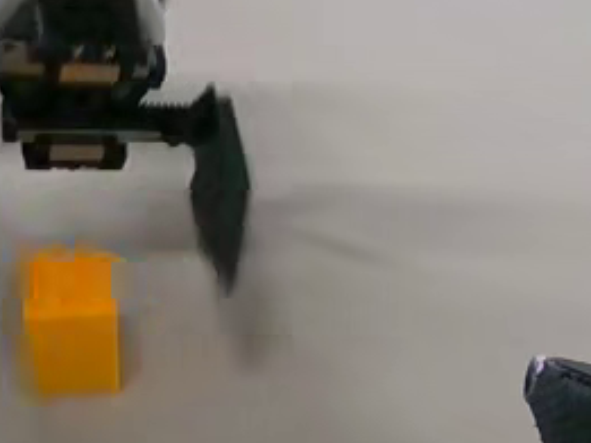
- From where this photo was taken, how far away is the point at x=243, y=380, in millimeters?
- Maybe 296 mm.
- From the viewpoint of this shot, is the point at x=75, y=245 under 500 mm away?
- Yes
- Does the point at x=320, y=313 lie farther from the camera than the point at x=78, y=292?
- Yes
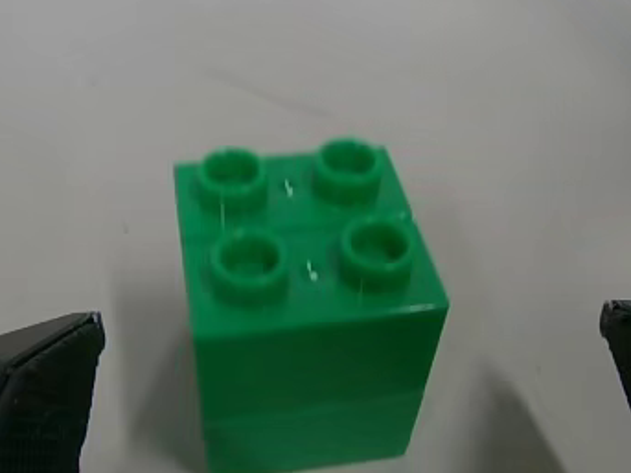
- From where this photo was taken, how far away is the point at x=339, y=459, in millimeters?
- Maybe 107 mm.
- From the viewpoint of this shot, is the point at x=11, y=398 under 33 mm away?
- No
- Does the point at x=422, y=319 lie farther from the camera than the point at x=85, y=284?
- No
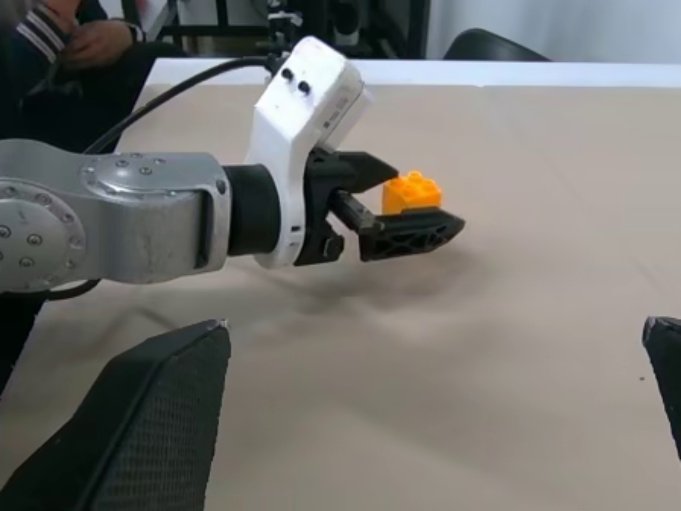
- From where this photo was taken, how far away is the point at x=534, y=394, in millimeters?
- Maybe 295 mm.
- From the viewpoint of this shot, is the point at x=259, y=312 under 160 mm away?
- No
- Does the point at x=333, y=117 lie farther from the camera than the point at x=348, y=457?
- Yes
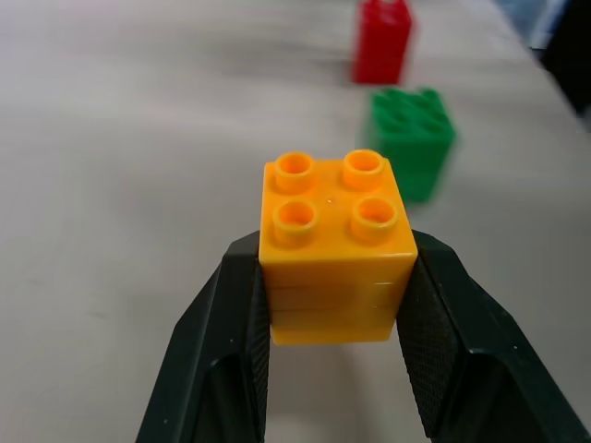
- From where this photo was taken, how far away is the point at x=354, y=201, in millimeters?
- Maybe 83 mm.
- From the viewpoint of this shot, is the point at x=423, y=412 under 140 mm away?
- Yes
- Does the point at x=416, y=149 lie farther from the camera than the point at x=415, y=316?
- Yes
